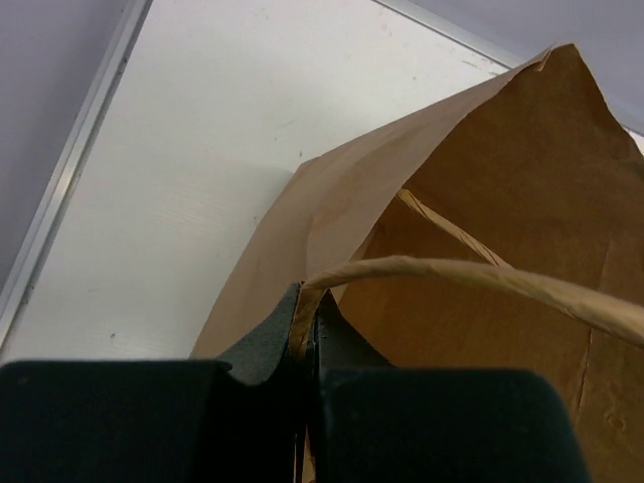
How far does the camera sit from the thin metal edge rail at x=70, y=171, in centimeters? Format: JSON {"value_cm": 39.4}
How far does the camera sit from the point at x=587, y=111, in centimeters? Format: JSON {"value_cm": 15.7}
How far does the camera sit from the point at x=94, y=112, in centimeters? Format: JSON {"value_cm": 40.4}
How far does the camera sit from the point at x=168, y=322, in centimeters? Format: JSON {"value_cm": 40.0}
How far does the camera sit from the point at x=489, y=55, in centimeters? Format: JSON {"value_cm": 53.0}
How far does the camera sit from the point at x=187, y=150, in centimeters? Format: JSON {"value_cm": 41.8}
